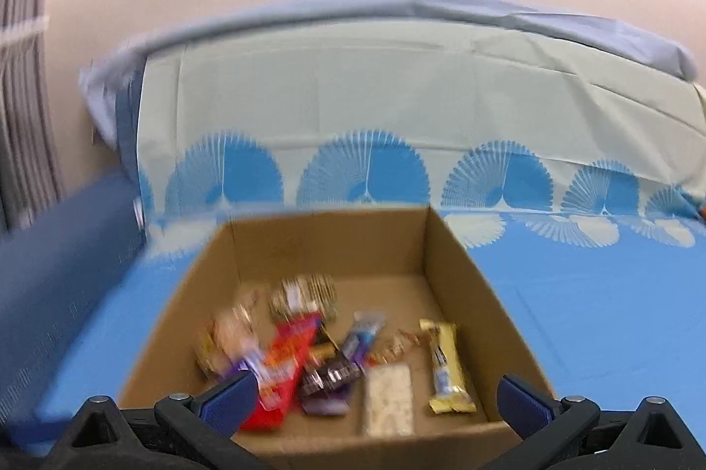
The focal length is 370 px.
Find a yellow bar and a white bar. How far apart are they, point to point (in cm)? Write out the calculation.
Yellow bar: at (445, 362), depth ≈ 32.0 cm
White bar: at (389, 399), depth ≈ 28.8 cm
Difference in the image plane ≈ 5.6 cm
Depth difference = 32.0 - 28.8 = 3.2 cm
Total distance = √(difference in the image plane² + depth difference²) = √(5.6² + 3.2²) = 6.4 cm
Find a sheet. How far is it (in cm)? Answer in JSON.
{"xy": [627, 313], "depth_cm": 46.1}
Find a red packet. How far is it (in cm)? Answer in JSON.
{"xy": [283, 358], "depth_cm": 33.0}
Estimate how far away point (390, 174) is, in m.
0.72
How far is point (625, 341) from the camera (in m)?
0.41
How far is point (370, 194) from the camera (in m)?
0.73
